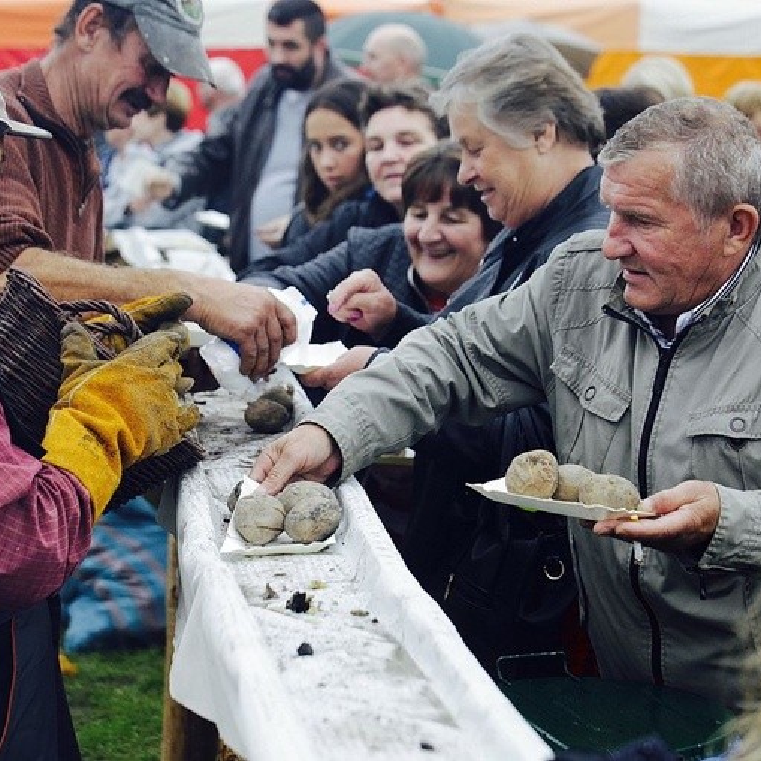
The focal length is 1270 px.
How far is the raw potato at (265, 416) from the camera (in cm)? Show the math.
Edge pixels: (243, 416), (292, 416)
Real size ≈ 12.9 cm
Size in the image = 292 − 243 = 49 px
Depth = focal length × real size ÷ size in the image = 1270 × 12.9 ÷ 49 = 334.3 cm
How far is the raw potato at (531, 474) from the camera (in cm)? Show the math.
Edge pixels: (505, 474), (559, 474)
Real size ≈ 10.8 cm
Size in the image = 559 − 505 = 54 px
Depth = focal length × real size ÷ size in the image = 1270 × 10.8 ÷ 54 = 254.0 cm
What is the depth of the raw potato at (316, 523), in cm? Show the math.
Edge pixels: (284, 520), (341, 520)
Real size ≈ 11.7 cm
Size in the image = 341 − 284 = 57 px
Depth = focal length × real size ÷ size in the image = 1270 × 11.7 ÷ 57 = 260.7 cm
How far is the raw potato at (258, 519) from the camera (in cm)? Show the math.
Edge pixels: (257, 492), (257, 546)
Real size ≈ 10.9 cm
Size in the image = 546 − 492 = 54 px
Depth = focal length × real size ÷ size in the image = 1270 × 10.9 ÷ 54 = 256.4 cm
